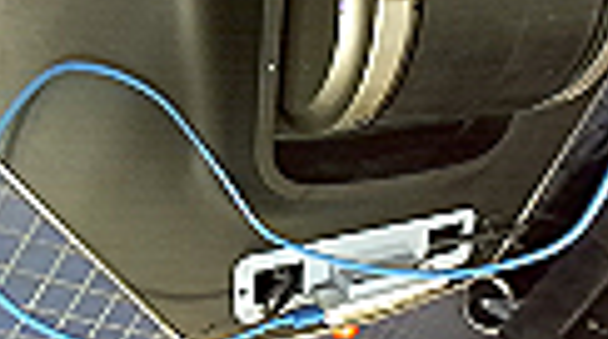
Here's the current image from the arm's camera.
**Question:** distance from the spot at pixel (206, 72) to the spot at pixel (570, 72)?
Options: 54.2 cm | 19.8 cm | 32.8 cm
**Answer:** 19.8 cm

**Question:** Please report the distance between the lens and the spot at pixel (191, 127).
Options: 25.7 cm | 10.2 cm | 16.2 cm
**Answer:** 25.7 cm

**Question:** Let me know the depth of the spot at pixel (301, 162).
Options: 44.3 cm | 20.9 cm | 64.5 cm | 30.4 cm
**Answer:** 30.4 cm

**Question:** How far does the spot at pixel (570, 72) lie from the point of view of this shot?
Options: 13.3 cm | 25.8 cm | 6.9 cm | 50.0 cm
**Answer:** 25.8 cm

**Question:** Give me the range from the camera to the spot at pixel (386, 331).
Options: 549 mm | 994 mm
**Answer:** 994 mm

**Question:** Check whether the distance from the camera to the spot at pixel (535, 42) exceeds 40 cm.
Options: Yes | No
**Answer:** No

